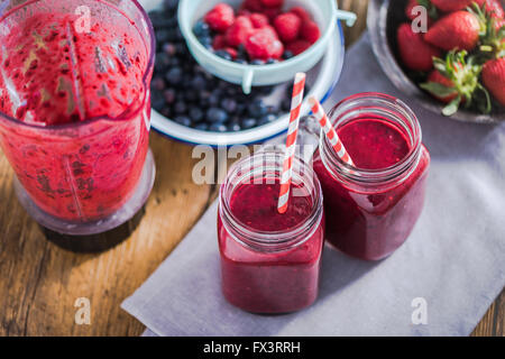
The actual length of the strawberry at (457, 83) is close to 6 cm.
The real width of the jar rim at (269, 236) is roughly 7 cm.
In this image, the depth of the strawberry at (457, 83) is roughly 82 cm.
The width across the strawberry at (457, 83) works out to 4 cm.
